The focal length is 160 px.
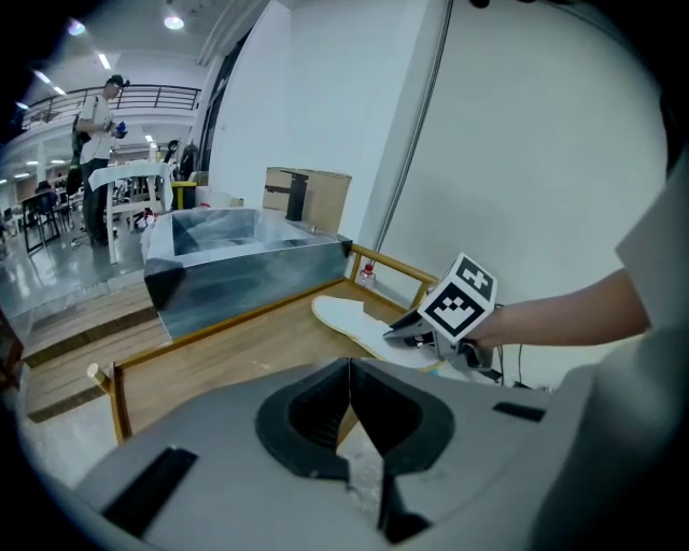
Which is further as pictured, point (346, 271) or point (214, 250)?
point (346, 271)

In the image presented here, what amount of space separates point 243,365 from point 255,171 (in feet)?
3.829

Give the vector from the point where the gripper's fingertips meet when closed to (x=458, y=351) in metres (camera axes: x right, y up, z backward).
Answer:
(0.148, -0.052, -0.078)

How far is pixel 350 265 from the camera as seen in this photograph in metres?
0.591

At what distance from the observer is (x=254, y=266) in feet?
0.965

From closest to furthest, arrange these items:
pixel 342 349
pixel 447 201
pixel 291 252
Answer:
pixel 342 349, pixel 291 252, pixel 447 201

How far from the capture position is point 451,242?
0.541m

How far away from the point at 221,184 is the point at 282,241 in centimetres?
177.9

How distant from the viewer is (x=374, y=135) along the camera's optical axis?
43.0 cm

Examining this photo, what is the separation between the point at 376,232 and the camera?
0.642 m

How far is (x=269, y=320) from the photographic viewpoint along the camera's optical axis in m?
0.342

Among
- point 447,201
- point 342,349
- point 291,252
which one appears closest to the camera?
point 342,349

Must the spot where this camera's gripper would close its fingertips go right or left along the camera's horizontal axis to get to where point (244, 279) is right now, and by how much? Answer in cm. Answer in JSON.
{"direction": "left", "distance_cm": 20.7}

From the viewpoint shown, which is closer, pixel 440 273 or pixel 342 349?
pixel 342 349

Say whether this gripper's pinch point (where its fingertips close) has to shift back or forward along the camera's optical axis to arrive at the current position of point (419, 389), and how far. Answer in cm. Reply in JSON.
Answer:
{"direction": "back", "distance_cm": 5.1}

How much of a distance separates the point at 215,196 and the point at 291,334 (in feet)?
4.853

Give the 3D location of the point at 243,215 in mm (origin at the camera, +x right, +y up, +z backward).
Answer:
(-455, 268, -627)

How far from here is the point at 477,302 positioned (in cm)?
13.9

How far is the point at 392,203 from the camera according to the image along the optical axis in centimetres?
61.4

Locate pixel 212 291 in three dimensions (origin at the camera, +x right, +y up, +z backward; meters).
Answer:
(-0.237, -0.027, -0.240)

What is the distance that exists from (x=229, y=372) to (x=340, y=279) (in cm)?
43.9

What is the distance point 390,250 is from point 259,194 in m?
0.880

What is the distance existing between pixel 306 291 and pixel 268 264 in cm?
16.4

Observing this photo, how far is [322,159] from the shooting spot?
0.573m

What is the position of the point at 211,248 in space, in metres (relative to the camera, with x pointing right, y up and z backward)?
(-0.518, 0.108, -0.515)

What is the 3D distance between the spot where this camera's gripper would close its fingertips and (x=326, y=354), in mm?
225

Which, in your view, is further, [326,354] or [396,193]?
[396,193]
